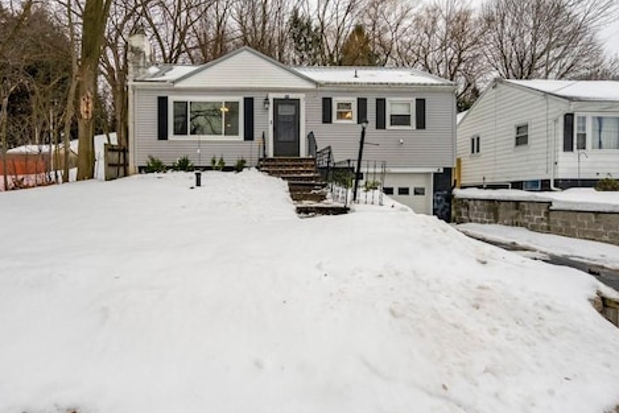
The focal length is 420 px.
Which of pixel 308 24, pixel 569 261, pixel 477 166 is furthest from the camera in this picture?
pixel 308 24

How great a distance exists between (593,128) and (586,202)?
4.25 meters

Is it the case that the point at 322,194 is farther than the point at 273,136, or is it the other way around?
the point at 273,136

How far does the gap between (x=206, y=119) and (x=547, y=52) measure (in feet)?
76.2

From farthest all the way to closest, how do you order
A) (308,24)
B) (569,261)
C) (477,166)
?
(308,24) → (477,166) → (569,261)

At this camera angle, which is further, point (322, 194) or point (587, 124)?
point (587, 124)

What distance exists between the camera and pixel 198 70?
13922mm

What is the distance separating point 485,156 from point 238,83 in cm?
1214

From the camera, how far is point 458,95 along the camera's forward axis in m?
30.4

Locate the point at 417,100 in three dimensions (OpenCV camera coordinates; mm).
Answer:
(3744, -3727, 15136)

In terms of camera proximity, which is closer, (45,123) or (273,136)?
(273,136)

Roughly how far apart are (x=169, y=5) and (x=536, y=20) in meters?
22.2

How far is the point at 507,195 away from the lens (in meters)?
15.7

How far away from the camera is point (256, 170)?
13.5 meters

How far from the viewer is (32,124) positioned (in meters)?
24.6

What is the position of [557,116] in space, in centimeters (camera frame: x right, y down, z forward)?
(849, -312, 1532)

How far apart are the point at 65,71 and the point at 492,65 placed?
27.6 meters

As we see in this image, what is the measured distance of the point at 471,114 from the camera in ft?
69.6

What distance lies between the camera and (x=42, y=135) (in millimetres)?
27574

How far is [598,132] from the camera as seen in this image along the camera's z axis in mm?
15513

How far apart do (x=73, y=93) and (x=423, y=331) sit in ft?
63.2

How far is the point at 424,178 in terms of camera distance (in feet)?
51.6

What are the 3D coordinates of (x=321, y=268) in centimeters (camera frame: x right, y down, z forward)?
(10, 61, 419)
